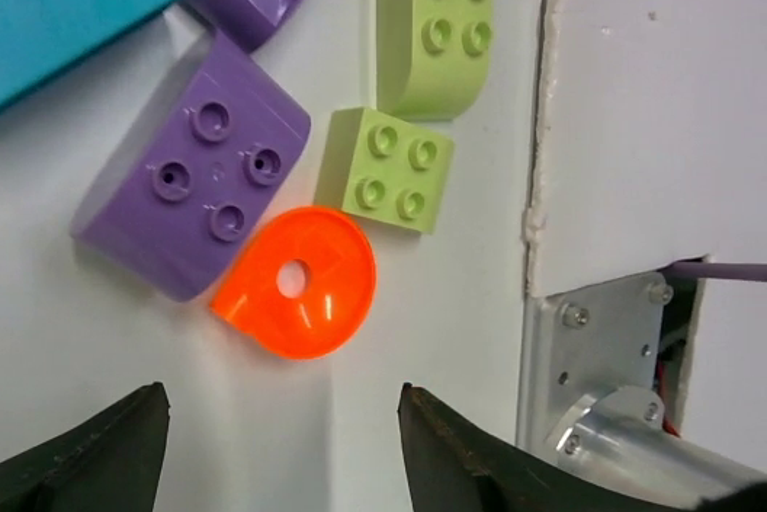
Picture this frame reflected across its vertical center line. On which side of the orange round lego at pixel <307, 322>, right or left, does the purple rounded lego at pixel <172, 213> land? right
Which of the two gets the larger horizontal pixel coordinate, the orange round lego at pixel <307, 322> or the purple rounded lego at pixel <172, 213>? the orange round lego
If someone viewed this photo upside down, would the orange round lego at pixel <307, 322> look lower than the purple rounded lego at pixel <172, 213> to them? no
